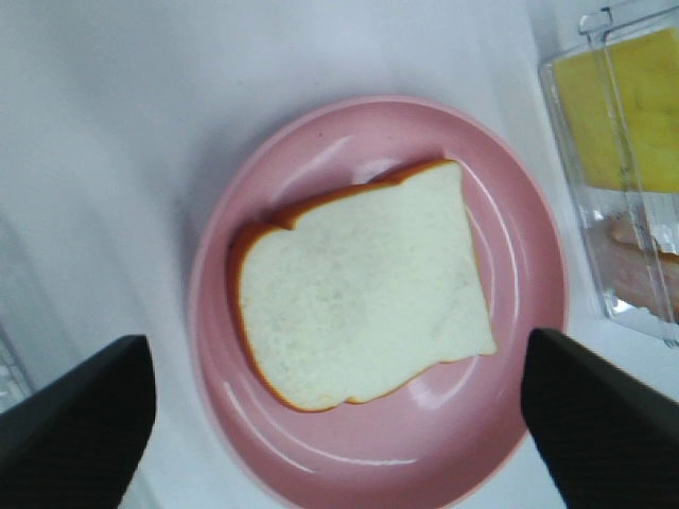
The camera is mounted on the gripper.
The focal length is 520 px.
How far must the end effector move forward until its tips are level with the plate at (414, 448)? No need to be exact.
0.13 m
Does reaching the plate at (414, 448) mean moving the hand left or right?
right
